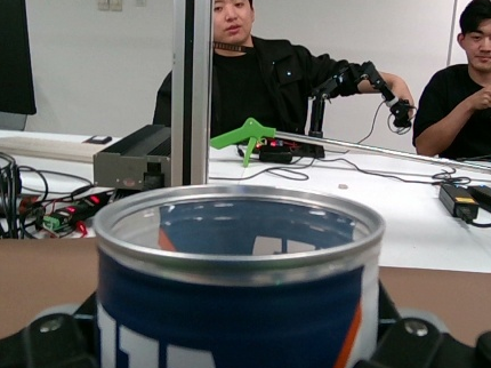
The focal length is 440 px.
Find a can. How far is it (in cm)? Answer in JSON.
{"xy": [239, 287], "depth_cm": 9.0}
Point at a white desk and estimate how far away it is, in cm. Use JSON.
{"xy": [427, 237], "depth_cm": 71.5}
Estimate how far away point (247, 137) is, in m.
1.06
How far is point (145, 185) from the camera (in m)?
0.65
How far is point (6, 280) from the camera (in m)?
0.50
